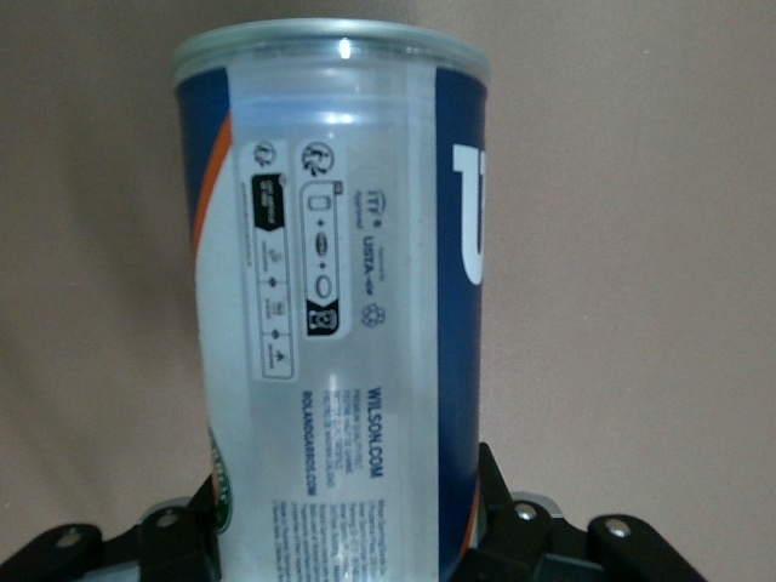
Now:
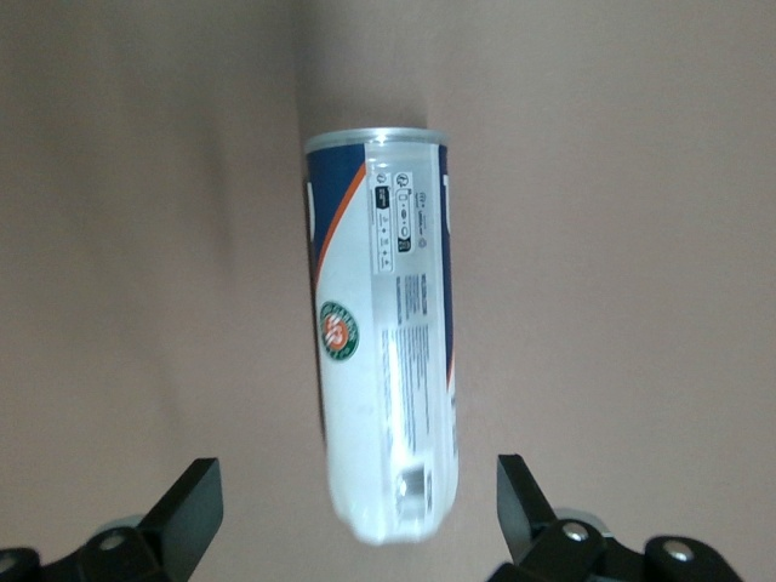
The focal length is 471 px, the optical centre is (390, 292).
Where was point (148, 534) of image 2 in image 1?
on the gripper
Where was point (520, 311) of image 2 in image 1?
[593, 366]
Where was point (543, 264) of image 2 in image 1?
[632, 297]
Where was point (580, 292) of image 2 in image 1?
[684, 342]
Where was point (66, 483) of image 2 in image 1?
out of view
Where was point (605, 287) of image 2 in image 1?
[722, 335]
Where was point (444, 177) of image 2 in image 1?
moved
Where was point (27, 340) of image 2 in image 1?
out of view
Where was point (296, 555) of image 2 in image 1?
out of view
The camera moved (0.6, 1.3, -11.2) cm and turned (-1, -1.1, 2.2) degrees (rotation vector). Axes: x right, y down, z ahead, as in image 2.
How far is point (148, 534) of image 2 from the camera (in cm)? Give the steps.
Same point in image 1: it moves with the camera, so can't triangulate
Estimated depth ≈ 11.2 cm
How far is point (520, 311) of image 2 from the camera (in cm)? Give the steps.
Same point in image 1: (593, 366)
Lens distortion: small
Without the rotation = (593, 366) rotated by (1, 1.1, -2.2) degrees = (606, 350)
Shift in x = 606 - 520 = 86 px
Pixels from centre = 606 - 390 = 216 px
Depth = (focal length × move right - pixels from centre × move ahead) / shift = (471 × 0.6 - 216 × (-11.2)) / 86 = (282.6 - (-2419.2)) / 86 = 2701.8 / 86 = 31.4 cm
